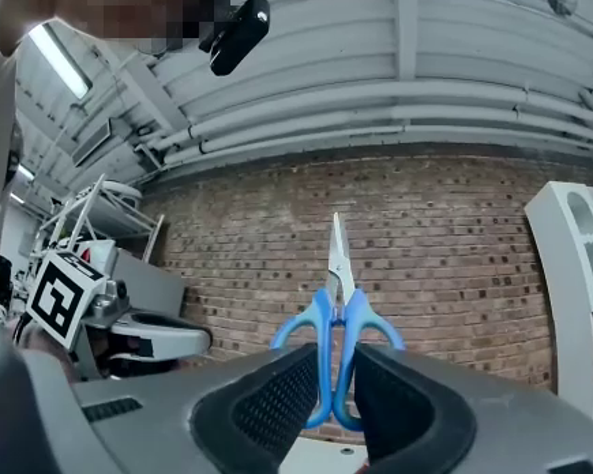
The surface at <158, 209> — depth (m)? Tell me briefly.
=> Around 2.00 m.
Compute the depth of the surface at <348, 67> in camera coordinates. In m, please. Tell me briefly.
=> I'd say 1.26 m.
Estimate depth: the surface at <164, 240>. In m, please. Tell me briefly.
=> 1.74 m.
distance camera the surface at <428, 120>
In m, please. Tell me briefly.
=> I'd say 1.13 m.
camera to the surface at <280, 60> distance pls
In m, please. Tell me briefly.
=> 1.30 m, roughly.
